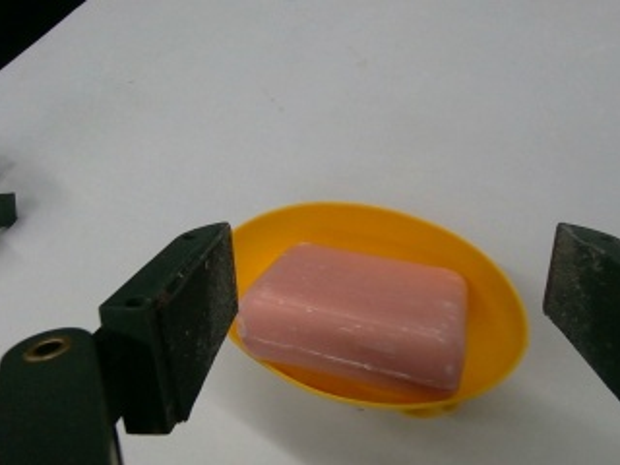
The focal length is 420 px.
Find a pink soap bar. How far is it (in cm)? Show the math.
Position in the image: (351, 314)
Opposite edges: (245, 297), (463, 336)
Apparent span = sqrt((463 - 245)^2 + (336 - 297)^2) = 221 px
True span: about 7.2 cm
Distance from the camera = focal length * true span / apparent span = 420 * 7.2 / 221 = 13.7 cm
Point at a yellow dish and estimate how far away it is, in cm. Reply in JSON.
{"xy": [361, 227], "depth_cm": 18.3}
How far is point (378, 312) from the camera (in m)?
0.136
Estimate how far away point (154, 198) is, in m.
0.285
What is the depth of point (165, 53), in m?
0.377
